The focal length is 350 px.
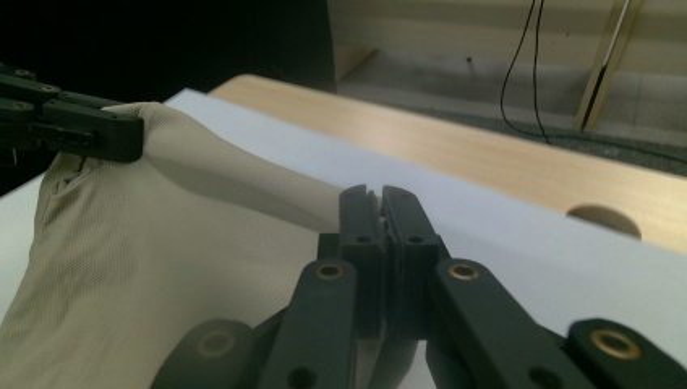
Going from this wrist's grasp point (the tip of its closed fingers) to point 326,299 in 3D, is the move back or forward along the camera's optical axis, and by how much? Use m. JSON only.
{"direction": "back", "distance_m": 0.051}

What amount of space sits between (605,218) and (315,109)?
0.340 m

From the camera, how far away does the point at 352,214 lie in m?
0.091

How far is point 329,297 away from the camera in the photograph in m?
0.062

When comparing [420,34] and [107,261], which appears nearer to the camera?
[107,261]

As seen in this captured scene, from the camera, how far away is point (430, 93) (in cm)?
166.0

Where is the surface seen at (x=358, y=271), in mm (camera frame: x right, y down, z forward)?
(3, 17, 77)

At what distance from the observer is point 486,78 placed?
1.666 meters

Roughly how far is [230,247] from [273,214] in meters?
0.025

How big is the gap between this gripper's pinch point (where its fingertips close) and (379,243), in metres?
0.034

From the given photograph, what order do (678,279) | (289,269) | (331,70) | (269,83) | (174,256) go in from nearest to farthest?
(289,269)
(174,256)
(678,279)
(269,83)
(331,70)

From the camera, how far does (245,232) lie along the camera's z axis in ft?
0.495

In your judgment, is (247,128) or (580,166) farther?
(247,128)

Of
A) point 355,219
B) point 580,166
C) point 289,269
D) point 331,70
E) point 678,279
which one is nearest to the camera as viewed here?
point 355,219

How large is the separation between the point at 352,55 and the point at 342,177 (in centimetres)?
169.6

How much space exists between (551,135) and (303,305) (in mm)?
1500

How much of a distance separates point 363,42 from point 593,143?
980 millimetres

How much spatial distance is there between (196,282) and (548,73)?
1866 millimetres

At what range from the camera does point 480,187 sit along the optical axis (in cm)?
29.4

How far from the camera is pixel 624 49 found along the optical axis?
108.3 centimetres

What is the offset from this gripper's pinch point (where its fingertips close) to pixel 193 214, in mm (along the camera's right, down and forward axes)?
(-79, 3, 52)

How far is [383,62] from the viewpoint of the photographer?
1968 mm

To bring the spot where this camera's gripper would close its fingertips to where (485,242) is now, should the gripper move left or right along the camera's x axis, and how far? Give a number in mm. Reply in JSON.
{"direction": "right", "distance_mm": 94}

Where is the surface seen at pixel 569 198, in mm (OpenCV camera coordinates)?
(191, 4, 295)

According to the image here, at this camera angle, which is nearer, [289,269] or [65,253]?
[289,269]

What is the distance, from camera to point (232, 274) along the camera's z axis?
0.146 metres

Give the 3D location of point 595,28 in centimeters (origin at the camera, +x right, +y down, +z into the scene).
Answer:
(78.4, -51.5, 108.5)
